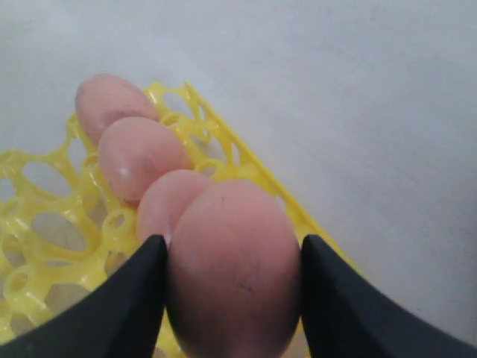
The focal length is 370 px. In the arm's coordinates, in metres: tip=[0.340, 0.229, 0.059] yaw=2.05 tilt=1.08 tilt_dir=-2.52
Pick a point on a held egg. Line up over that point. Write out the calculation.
Held egg: at (235, 276)
Spot straight below the gripper: (235, 261)
Gap right in the picture ~ 0.005 m
Gap up in the picture ~ -0.015 m
Picture right, in the arm's axes = (cos(yaw), sin(yaw)) = (cos(2.05), sin(2.05)) = (-0.461, 0.887)
Picture up, in the arm's axes = (-sin(yaw), cos(yaw)) = (-0.887, -0.461)
Move = gap right * picture right + gap up * picture up = 0.005 * (-0.461, 0.887) + (-0.015) * (-0.887, -0.461) = (0.011, 0.011) m
New position = tip + move = (0.340, 0.229) + (0.011, 0.011) = (0.351, 0.240) m
Length of the move = sqrt(0.011**2 + 0.011**2) = 0.016 m
Lined up already (within 0.02 m)? 0.016 < 0.02, so yes
